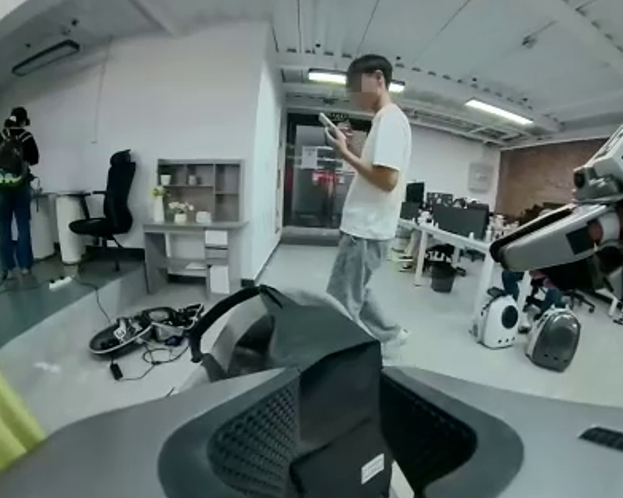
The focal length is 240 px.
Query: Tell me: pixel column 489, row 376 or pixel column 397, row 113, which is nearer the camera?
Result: pixel column 397, row 113
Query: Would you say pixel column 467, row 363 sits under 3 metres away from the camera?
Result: yes
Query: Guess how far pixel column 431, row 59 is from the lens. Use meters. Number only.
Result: 2.31
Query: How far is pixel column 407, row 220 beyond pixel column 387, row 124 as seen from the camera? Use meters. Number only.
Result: 2.28
